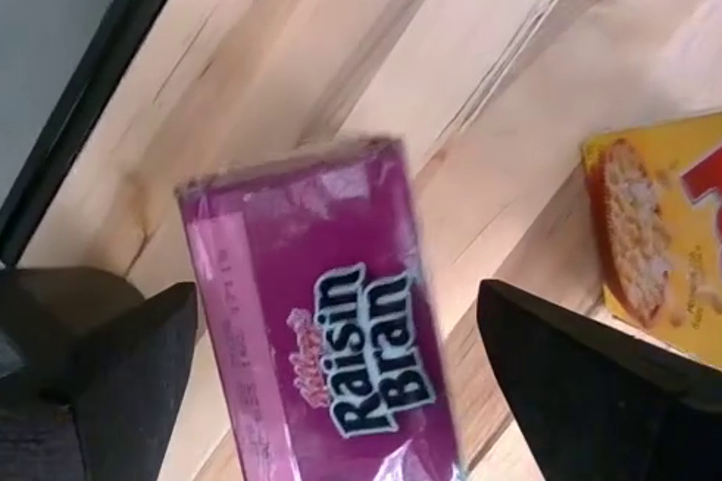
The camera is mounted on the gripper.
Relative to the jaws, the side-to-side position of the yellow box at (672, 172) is 10.3 cm to the right.
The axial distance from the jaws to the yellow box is 4.4 cm.
